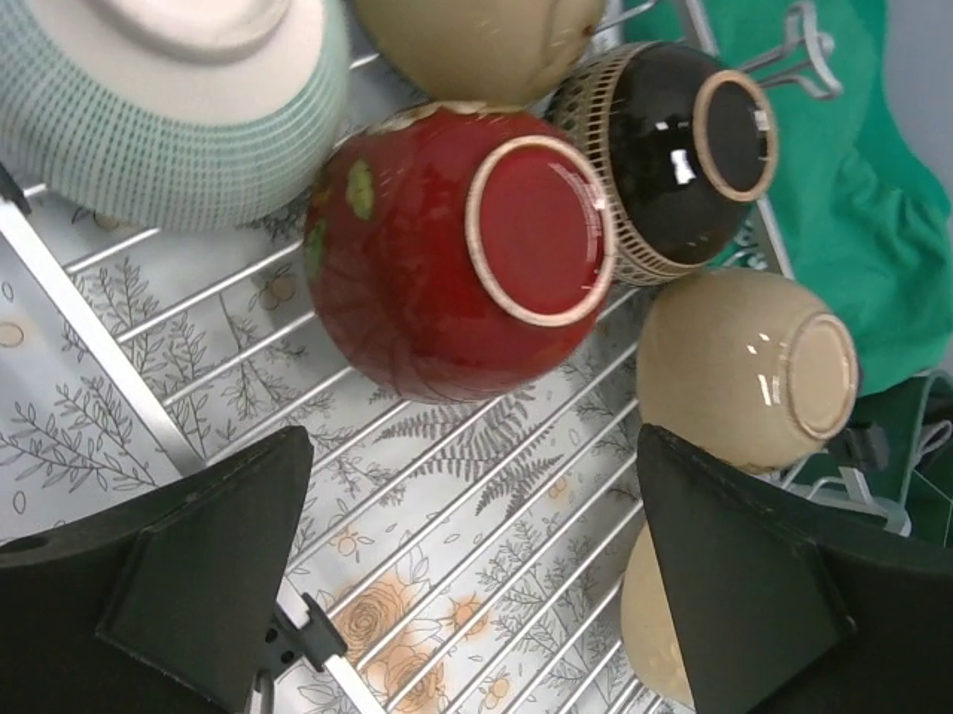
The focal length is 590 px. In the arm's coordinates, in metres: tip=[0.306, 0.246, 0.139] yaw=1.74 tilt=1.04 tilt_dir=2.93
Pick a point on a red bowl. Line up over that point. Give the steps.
Red bowl: pixel (462, 238)
Going straight down, the gripper lands at: (324, 421)
Gap right in the image ≈ 0.005 m
Gap up in the image ≈ 0.056 m
Image right, in the arm's axes = (cos(yaw), sin(yaw)) = (cos(1.74), sin(1.74)) = (-0.168, 0.986)
Image up, in the arm's axes = (-sin(yaw), cos(yaw)) = (-0.986, -0.168)
Move = gap right * image right + gap up * image up = 0.005 * (-0.168, 0.986) + 0.056 * (-0.986, -0.168) = (-0.056, -0.004) m
Target = tip + move = (0.306, 0.246) + (-0.056, -0.004) = (0.250, 0.242) m
Length of the move = sqrt((-0.056)^2 + (-0.004)^2) = 0.056 m
Lined up before moving (within 0.02 m)? 0.056 >= 0.02, so no
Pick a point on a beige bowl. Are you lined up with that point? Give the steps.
Beige bowl: pixel (746, 371)
Going straight down, the gripper lands at: (324, 421)
Gap right in the image ≈ 0.159 m
Gap up in the image ≈ 0.023 m
Image right, in the arm's axes = (cos(yaw), sin(yaw)) = (cos(1.74), sin(1.74)) = (-0.168, 0.986)
Image up, in the arm's axes = (-sin(yaw), cos(yaw)) = (-0.986, -0.168)
Move = gap right * image right + gap up * image up = 0.159 * (-0.168, 0.986) + 0.023 * (-0.986, -0.168) = (-0.049, 0.153) m
Target = tip + move = (0.306, 0.246) + (-0.049, 0.153) = (0.257, 0.399) m
Length of the move = sqrt((-0.049)^2 + 0.153^2) = 0.161 m
Lined up (within 0.02 m)? 0.161 >= 0.02, so no
